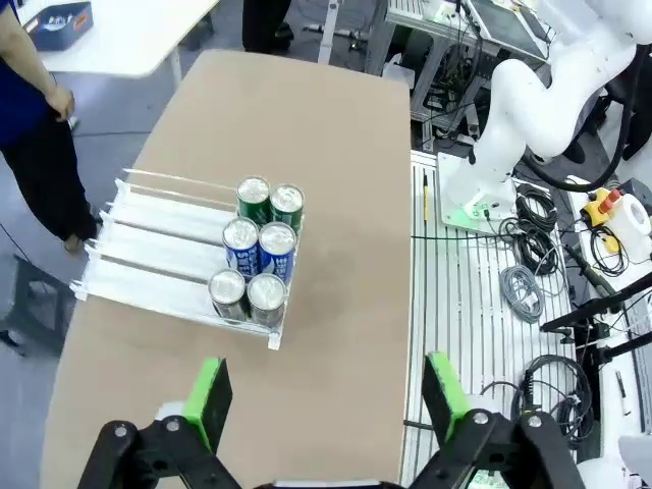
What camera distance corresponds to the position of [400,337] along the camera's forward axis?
619mm

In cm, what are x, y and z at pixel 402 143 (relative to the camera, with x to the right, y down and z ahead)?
(18.0, -24.6, 83.8)

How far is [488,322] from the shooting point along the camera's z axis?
0.81 meters

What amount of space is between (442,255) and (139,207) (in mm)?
694

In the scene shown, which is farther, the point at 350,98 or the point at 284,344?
the point at 350,98

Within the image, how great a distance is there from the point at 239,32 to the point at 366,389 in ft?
9.12

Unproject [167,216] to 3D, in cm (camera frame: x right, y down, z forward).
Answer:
(-30.2, -5.7, 64.8)

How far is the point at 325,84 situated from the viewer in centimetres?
89.7

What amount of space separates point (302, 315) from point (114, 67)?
87.8 centimetres

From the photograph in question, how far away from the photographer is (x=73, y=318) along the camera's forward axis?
1.759ft

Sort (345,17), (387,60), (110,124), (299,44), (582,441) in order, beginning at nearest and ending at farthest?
(582,441)
(110,124)
(387,60)
(299,44)
(345,17)

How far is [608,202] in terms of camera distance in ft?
2.97

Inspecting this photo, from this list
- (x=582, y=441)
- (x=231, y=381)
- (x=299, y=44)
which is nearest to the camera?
(x=231, y=381)

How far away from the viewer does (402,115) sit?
88.6 centimetres

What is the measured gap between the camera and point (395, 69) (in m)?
2.03

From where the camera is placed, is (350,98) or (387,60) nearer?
(350,98)

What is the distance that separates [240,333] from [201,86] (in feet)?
2.06

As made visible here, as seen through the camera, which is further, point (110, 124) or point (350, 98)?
point (110, 124)

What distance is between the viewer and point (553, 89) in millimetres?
582

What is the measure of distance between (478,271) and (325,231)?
0.43 m

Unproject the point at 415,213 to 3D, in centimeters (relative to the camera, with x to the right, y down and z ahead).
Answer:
(22.4, -8.5, 91.7)

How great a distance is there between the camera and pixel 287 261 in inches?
20.92

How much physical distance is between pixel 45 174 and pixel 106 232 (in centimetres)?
69.5
